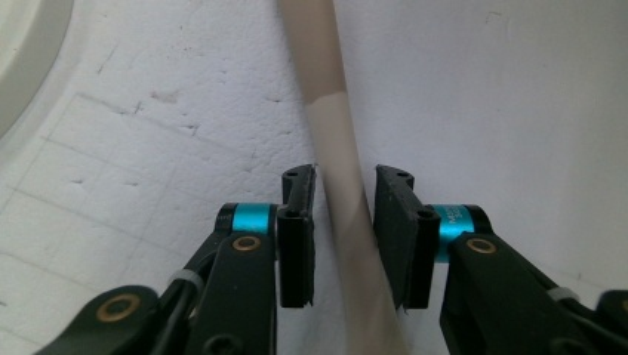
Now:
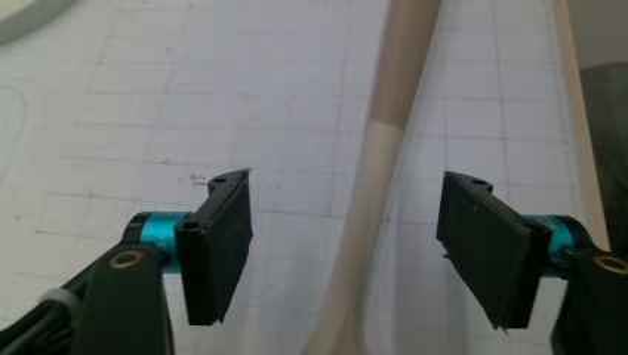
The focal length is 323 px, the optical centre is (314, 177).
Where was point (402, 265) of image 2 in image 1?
out of view
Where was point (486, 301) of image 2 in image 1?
on the gripper
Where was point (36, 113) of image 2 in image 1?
out of view
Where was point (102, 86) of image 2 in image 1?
out of view
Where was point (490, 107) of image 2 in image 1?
out of view
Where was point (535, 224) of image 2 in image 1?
on the gripper
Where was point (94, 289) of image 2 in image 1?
on the gripper
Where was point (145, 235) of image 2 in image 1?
on the gripper
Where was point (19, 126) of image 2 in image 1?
out of view
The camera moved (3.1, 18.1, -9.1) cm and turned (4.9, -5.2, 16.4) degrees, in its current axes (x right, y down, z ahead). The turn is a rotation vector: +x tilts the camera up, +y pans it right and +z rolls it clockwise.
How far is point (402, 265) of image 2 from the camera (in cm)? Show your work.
In image 1: out of view, so can't triangulate
Depth ≈ 12.8 cm
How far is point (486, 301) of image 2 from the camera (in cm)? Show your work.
In image 1: it moves with the camera, so can't triangulate
Depth ≈ 7.9 cm
